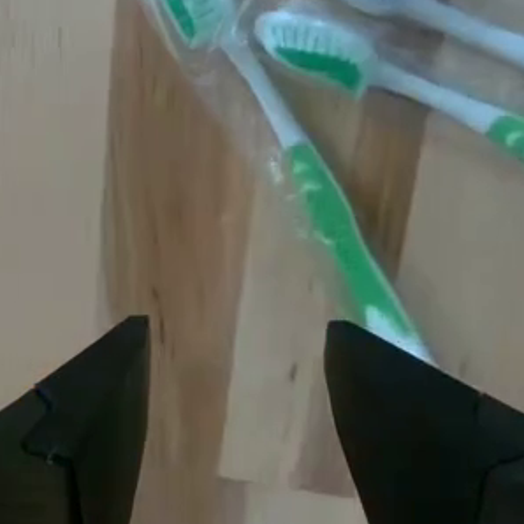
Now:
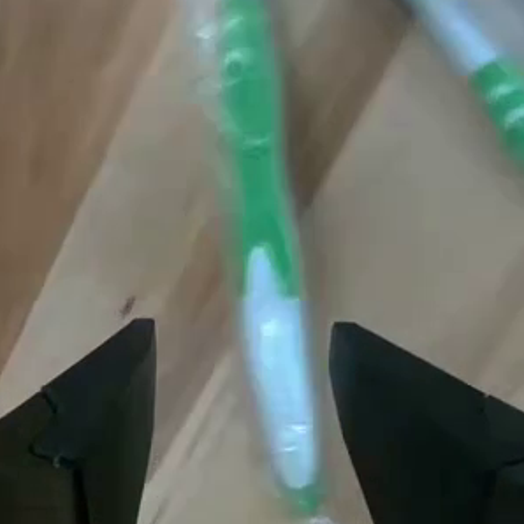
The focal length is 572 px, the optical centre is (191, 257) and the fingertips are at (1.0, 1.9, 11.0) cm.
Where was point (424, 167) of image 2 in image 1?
[479, 209]
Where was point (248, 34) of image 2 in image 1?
[311, 169]
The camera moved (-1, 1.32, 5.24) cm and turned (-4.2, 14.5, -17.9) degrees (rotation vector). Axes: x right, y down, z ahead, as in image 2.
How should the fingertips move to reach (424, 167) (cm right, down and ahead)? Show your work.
Match in image 1: (479, 209)
Lens distortion: small
With the camera's turn undone = (479, 209) rotated by (4.2, -14.5, 17.9) degrees = (324, 235)
Disparity in x = 324 - 424 = -100 px
Pixels from centre = 324 - 191 = 133 px
Depth = (focal length * move right - pixels from centre * move ahead) / disparity = (572 * (-1) - 133 * 5.24) / (-100) = (-572 - 696.92) / (-100) = -1268.92 / (-100) = 12.7 cm
Right of the camera = (x - centre x) * depth / focal length = (424 - 191) * 12.7 / 572 = 5.2 cm
Down from the camera = (y - centre y) * depth / focal length = (167 - 257) * 12.7 / 572 = -2.0 cm
From the fingertips = (right, down, depth) - fingertips = (5.2, -2.0, 12.7) - (1.0, 1.9, 11.0) = (4.2, -3.9, 1.7) cm
Between the fingers? no
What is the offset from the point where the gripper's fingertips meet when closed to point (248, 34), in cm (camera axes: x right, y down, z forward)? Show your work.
Match in image 1: (311, 169)
Lens distortion: small
With the camera's turn undone = (311, 169) rotated by (4.2, -14.5, 17.9) degrees = (195, 147)
Disparity in y = 147 - 34 = 113 px
Pixels from centre = 147 - 257 = -110 px
Depth = (focal length * move down - pixels from centre * move ahead) / disparity = (572 * 1.32 - (-110) * 5.24) / 113 = (755.04 - (-576.4)) / 113 = 1331.44 / 113 = 11.8 cm
Right of the camera = (x - centre x) * depth / focal length = (248 - 191) * 11.8 / 572 = 1.2 cm
Down from the camera = (y - centre y) * depth / focal length = (34 - 257) * 11.8 / 572 = -4.6 cm
From the fingertips = (right, down, depth) - fingertips = (1.2, -4.6, 11.8) - (1.0, 1.9, 11.0) = (0.2, -6.5, 0.8) cm
Between the fingers? no
